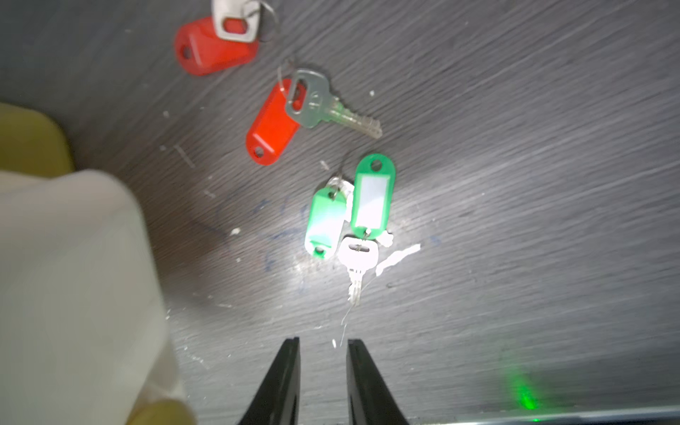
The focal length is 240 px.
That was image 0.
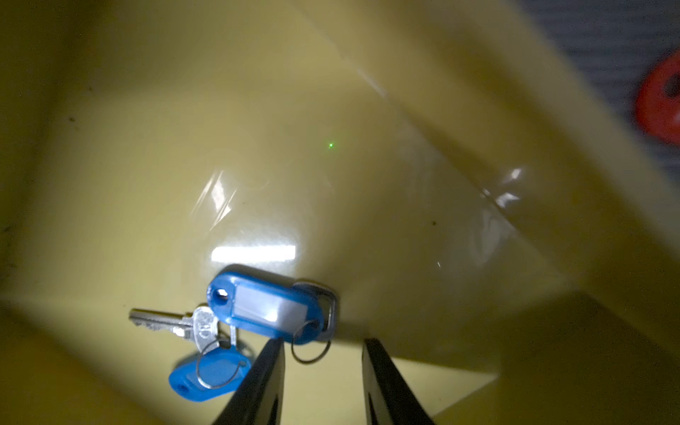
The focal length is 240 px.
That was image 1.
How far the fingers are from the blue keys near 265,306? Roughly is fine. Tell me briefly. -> 31 mm from the fingertips.
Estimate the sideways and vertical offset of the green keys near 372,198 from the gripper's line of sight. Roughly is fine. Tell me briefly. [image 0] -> Roughly 23 mm to the right and 34 mm up.
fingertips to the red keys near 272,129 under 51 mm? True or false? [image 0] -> false
